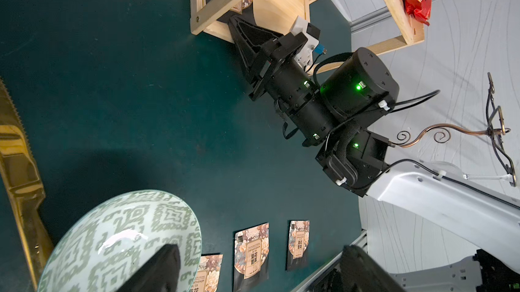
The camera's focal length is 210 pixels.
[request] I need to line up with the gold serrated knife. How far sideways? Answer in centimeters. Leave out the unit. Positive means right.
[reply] -19.2
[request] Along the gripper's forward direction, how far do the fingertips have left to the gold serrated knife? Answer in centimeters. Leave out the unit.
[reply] 7.0
